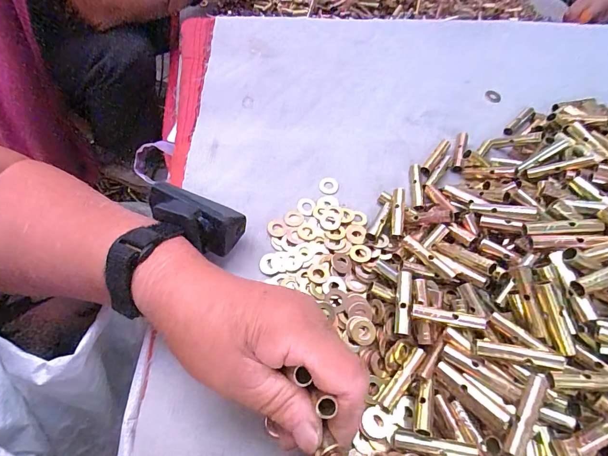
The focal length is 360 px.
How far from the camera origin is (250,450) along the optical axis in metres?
0.217

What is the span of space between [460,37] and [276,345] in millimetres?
430

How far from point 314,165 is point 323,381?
0.199 m

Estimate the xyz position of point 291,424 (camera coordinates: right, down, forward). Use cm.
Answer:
(-0.7, 9.7, 17.9)

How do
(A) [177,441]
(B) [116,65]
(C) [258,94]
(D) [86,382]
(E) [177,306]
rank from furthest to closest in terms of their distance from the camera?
(B) [116,65]
(C) [258,94]
(D) [86,382]
(A) [177,441]
(E) [177,306]

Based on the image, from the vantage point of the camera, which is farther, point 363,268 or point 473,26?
point 473,26

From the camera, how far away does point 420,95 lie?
38.4 centimetres

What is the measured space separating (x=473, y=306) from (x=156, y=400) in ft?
0.701

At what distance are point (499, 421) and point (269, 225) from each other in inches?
7.56

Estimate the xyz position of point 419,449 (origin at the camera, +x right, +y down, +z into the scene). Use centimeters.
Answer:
(6.5, 12.7, 21.4)

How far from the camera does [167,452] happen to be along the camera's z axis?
210 mm

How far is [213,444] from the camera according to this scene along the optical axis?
0.706ft

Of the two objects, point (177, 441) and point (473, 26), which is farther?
point (473, 26)

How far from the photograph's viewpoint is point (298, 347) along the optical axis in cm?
17.1

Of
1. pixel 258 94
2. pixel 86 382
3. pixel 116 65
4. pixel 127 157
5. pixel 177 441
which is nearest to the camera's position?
pixel 177 441

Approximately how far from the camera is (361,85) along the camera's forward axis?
386mm

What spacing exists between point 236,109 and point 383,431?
286mm

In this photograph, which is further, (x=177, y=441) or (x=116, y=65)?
(x=116, y=65)

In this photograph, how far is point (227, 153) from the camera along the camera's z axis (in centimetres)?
31.4

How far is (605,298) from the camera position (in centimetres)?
22.5

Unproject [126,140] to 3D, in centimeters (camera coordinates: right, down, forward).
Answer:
(-39.3, -19.5, 77.6)

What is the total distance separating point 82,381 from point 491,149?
0.411 m

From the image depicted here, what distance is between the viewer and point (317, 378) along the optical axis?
172 millimetres
